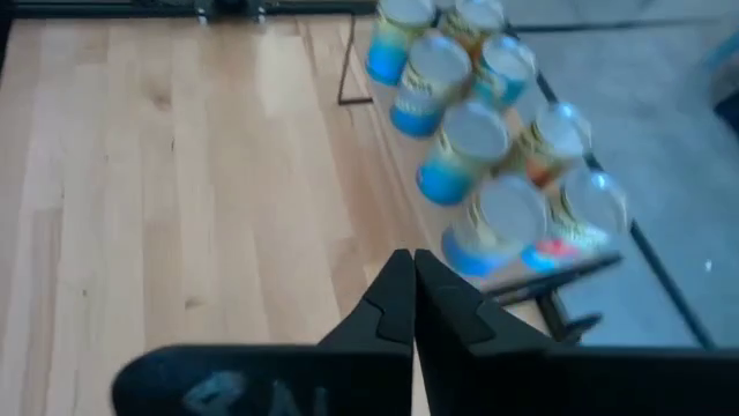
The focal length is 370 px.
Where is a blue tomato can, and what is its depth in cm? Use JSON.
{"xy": [470, 145], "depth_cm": 35.4}
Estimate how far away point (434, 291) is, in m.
0.077
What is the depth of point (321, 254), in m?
0.533
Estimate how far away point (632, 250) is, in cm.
165.0
